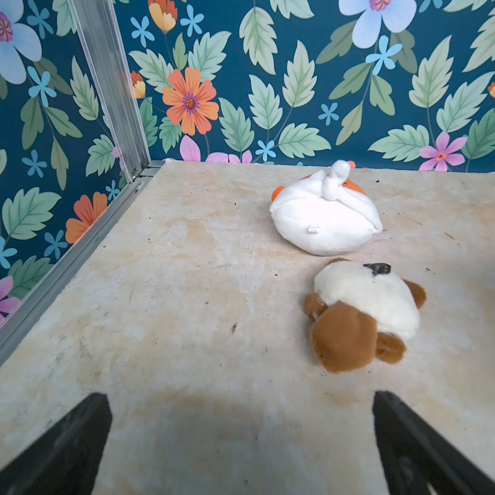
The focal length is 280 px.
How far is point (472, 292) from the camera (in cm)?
23.8
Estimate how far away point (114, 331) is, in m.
0.227
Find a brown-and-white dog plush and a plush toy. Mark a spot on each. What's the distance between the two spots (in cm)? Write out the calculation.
Brown-and-white dog plush: at (364, 305), depth ≈ 19.3 cm
Plush toy: at (325, 215), depth ≈ 23.4 cm
Gap across the image ≈ 6.5 cm
Depth gap = 23.4 - 19.3 = 4.1 cm
Straight-line distance = √(gap across the image² + depth gap²) = √(6.5² + 4.1²) = 7.7 cm
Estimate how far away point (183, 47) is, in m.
0.361
